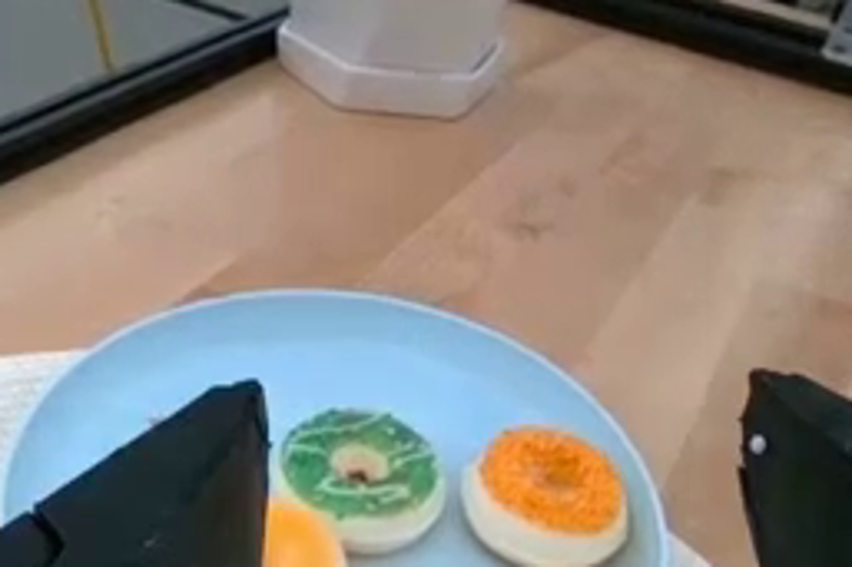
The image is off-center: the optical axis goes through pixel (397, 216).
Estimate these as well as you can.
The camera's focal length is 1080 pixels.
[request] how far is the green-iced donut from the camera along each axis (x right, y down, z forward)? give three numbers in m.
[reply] (-0.012, 0.072, 0.321)
